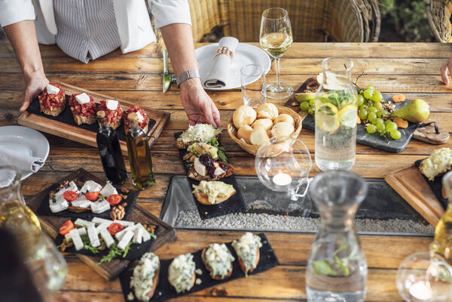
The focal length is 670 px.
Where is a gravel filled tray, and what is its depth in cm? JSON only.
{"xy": [294, 214], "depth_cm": 150.5}
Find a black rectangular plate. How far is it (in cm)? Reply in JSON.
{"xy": [70, 118], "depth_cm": 174.5}
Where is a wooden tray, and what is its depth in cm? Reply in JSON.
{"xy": [87, 134], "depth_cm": 171.3}
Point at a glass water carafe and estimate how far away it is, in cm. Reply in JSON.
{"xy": [336, 116], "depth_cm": 148.1}
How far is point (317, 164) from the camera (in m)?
1.575
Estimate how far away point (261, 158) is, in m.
1.520
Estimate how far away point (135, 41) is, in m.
2.059
